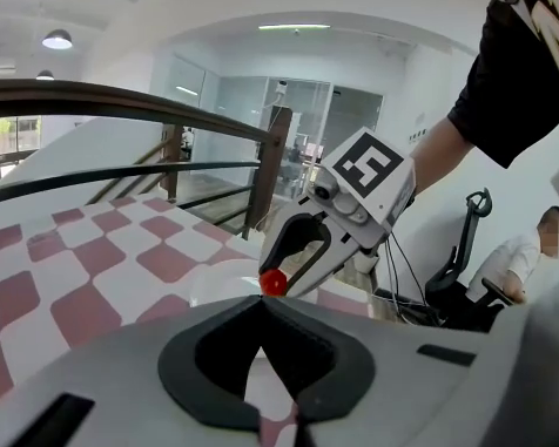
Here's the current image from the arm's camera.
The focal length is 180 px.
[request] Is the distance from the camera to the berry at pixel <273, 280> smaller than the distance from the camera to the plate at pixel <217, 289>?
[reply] Yes.
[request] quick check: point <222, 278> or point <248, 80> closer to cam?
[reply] point <222, 278>
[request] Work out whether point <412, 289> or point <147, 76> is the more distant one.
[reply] point <147, 76>
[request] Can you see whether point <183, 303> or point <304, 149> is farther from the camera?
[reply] point <304, 149>
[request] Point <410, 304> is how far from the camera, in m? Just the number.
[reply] 1.4
